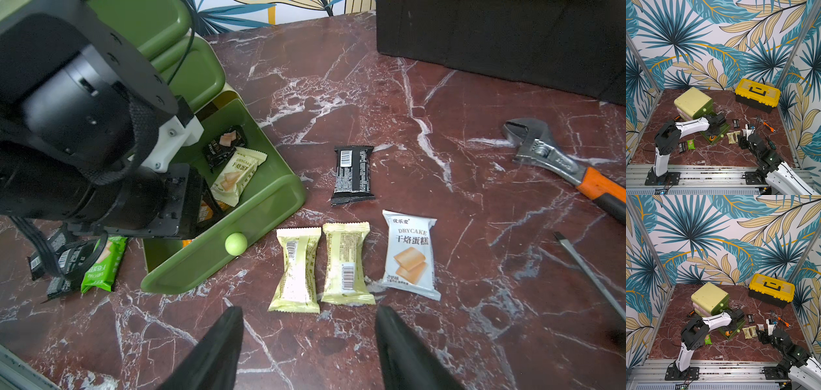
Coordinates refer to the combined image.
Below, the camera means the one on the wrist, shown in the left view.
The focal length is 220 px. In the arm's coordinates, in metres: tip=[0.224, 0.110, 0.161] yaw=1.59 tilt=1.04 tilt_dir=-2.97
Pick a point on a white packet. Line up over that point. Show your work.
White packet: pixel (411, 253)
Spot straight below the gripper: (343, 329)
Error right in the image ≈ 0.074 m
Error up in the image ≈ 0.063 m
Image right, in the arm's axes = (cos(yaw), sin(yaw)) = (cos(1.59), sin(1.59)) = (-0.019, 1.000)
Image up, in the arm's axes = (-sin(yaw), cos(yaw)) = (-1.000, -0.019)
Move = error right × image right + error up × image up = 0.074 × (-0.019, 1.000) + 0.063 × (-1.000, -0.019) = (-0.064, 0.073) m
Goal = tip + move = (0.224, 0.110) + (-0.064, 0.073) = (0.160, 0.183) m
Distance to move = √((-0.064)² + 0.073²) = 0.097 m
Lined up before moving (within 0.02 m)? 0.097 ≥ 0.02, so no
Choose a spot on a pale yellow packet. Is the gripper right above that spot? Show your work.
Pale yellow packet: pixel (299, 270)
Spot straight below the gripper: (343, 329)
Error right in the image ≈ -0.041 m
Error up in the image ≈ 0.050 m
Image right, in the arm's axes = (cos(yaw), sin(yaw)) = (cos(1.59), sin(1.59)) = (-0.019, 1.000)
Image up, in the arm's axes = (-sin(yaw), cos(yaw)) = (-1.000, -0.019)
Move = error right × image right + error up × image up = -0.041 × (-0.019, 1.000) + 0.050 × (-1.000, -0.019) = (-0.049, -0.042) m
Goal = tip + move = (0.224, 0.110) + (-0.049, -0.042) = (0.175, 0.068) m
Distance to move = √((-0.049)² + (-0.042)²) = 0.065 m
Lined up (within 0.02 m)? 0.065 ≥ 0.02, so no
